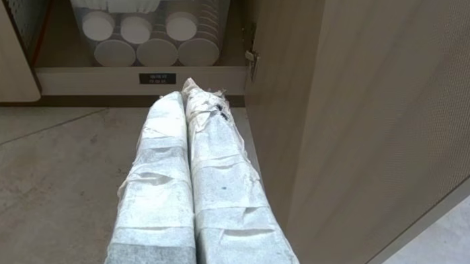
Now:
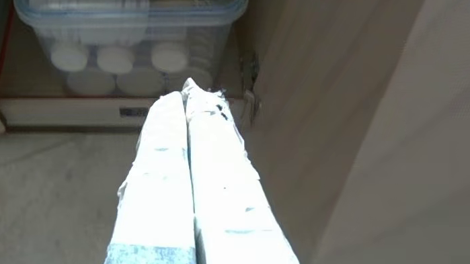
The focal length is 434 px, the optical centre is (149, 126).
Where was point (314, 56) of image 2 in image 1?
out of view
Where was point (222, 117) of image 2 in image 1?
on the gripper
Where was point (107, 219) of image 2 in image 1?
[127, 175]
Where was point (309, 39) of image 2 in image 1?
out of view
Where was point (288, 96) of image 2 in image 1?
[276, 29]
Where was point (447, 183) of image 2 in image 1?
out of view
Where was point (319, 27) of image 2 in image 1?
out of view
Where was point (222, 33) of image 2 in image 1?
out of view
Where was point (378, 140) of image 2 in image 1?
[330, 6]
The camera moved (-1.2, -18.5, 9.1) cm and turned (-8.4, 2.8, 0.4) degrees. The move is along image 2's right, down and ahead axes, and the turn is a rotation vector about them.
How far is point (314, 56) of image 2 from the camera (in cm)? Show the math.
Same point in image 1: out of view, so can't triangulate
Estimated depth ≈ 40.5 cm
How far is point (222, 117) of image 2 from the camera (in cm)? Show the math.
Same point in image 1: it moves with the camera, so can't triangulate
Estimated depth ≈ 11.8 cm
